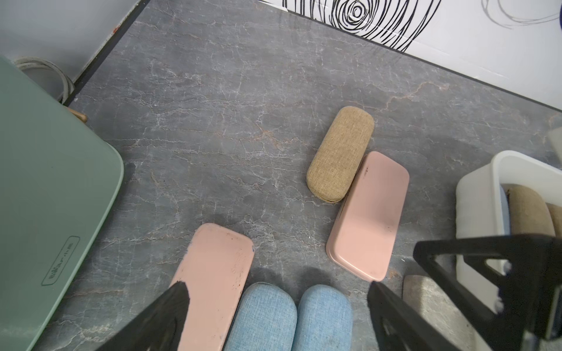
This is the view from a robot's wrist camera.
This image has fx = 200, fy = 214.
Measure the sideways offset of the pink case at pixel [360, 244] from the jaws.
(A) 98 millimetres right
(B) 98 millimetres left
A
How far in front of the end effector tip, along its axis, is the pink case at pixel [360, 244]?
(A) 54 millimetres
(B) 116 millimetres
B
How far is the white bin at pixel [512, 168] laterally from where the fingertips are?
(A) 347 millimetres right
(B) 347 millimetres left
A
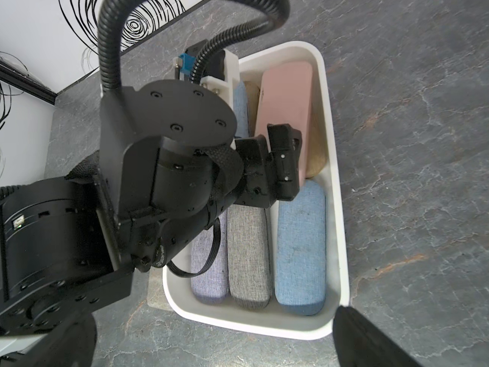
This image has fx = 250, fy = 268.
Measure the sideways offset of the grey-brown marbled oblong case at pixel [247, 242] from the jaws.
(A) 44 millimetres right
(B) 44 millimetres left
A
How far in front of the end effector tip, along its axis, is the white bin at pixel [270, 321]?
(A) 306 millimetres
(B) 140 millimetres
B
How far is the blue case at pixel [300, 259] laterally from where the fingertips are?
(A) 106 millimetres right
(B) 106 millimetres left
A
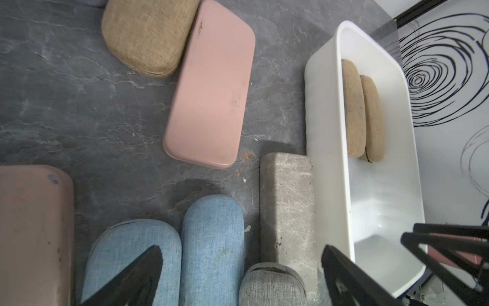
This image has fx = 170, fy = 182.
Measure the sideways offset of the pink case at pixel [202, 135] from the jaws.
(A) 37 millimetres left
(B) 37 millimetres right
A
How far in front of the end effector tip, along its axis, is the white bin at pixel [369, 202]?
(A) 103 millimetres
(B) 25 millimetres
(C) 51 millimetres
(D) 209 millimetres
D
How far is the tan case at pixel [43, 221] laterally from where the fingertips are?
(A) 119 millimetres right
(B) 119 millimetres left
B
